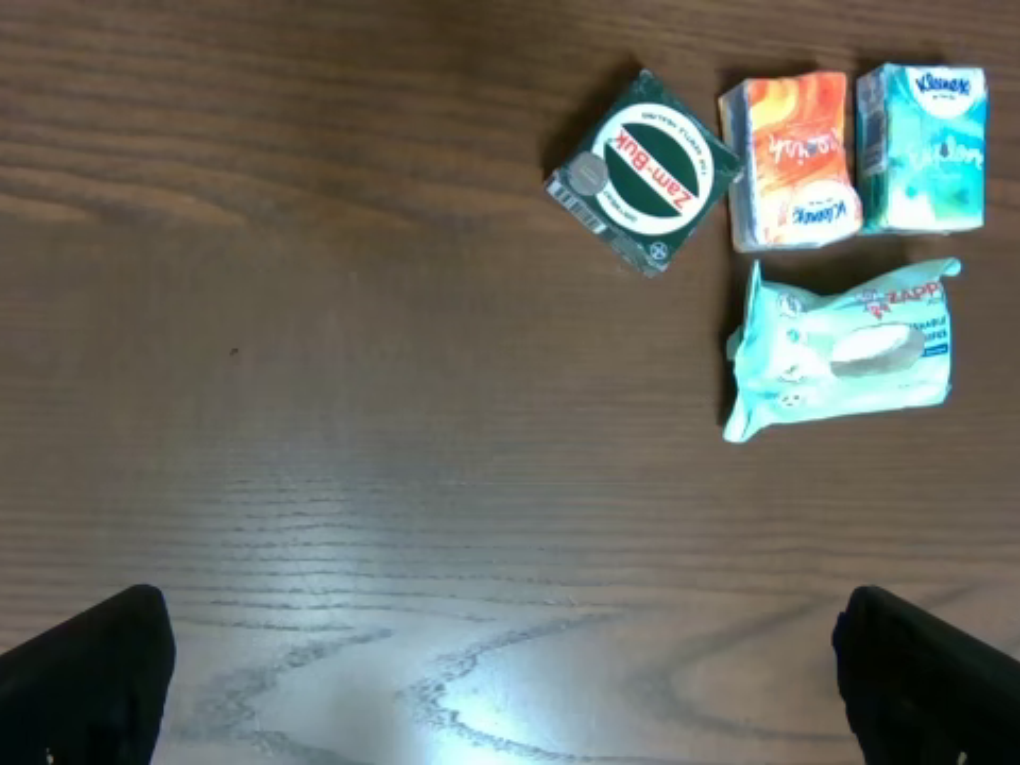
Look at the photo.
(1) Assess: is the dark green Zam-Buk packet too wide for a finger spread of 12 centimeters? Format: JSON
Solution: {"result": false}
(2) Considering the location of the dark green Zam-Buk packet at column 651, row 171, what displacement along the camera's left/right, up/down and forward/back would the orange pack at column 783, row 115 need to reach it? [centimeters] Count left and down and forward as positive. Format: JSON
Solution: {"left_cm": 5.8, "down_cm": 2.5, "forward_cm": -0.2}
